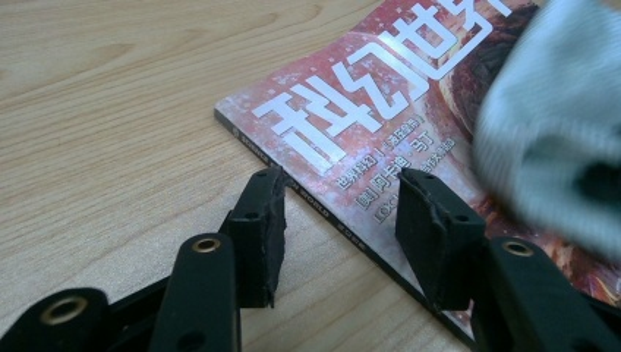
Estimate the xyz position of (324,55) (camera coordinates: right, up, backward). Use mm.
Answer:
(7, 61, -158)

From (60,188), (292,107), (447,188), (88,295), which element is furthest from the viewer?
(292,107)

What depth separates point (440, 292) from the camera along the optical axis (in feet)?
0.242

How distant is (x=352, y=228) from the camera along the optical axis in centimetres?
11.0

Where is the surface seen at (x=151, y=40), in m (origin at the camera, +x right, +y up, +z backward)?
(-0.079, 0.068, -0.156)

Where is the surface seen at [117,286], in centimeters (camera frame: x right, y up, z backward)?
(-5.5, -3.1, -9.0)

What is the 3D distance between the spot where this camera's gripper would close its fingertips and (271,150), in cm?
3.2

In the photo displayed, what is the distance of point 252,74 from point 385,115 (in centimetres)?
6.7

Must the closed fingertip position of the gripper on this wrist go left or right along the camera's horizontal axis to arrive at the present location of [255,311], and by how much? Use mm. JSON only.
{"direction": "left", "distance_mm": 26}

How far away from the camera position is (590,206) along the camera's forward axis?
0.120 meters

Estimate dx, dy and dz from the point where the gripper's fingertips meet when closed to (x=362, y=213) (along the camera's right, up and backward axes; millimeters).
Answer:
(9, -6, -1)

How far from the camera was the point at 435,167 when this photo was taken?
11.8 centimetres

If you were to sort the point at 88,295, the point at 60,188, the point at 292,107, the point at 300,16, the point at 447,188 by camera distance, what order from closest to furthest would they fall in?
the point at 88,295 < the point at 447,188 < the point at 60,188 < the point at 292,107 < the point at 300,16

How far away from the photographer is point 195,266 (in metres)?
0.061

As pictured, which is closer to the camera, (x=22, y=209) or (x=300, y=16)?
(x=22, y=209)

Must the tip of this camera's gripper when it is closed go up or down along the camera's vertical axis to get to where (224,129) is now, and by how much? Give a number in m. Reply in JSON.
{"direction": "up", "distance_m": 0.027}

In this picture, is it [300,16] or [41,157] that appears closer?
[41,157]

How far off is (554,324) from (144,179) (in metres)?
0.117

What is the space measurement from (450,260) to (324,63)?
114 mm

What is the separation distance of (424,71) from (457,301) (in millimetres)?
123

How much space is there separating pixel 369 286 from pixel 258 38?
0.456ft

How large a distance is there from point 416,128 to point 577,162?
0.060 meters

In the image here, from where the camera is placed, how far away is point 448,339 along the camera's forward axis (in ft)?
0.320

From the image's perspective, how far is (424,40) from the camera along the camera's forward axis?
0.171 metres

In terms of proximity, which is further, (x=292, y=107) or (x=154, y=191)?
(x=292, y=107)

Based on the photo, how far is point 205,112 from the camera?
5.31 inches

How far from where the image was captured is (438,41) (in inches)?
6.74
